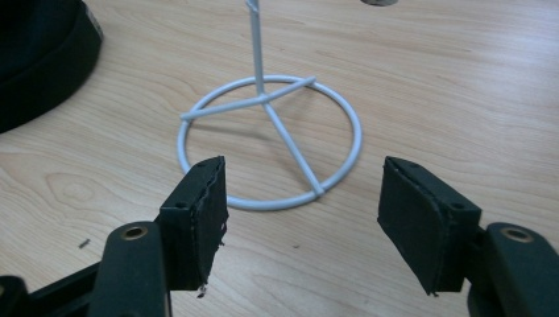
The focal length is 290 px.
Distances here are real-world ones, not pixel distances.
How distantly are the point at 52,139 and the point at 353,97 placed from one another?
24.5 cm

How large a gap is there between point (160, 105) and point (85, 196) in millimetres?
95

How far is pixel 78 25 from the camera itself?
26.7cm

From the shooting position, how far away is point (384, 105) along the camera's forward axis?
0.765ft

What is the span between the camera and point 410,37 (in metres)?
0.300

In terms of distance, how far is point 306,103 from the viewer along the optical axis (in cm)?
23.8

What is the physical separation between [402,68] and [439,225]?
23.2 centimetres

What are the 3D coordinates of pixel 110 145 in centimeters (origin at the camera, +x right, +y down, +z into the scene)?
(-12.9, -0.9, 21.8)

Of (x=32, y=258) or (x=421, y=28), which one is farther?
(x=421, y=28)

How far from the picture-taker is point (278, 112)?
231 mm

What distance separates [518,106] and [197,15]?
1.153ft

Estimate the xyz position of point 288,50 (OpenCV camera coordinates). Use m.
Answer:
(0.009, -0.110, 0.293)

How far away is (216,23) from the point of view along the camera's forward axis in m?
0.341

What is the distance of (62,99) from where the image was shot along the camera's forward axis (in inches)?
10.01

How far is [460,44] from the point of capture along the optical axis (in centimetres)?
28.8

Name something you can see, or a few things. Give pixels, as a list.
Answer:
- ring (270,141)

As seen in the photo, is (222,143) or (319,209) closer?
(319,209)

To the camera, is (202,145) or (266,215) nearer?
(266,215)
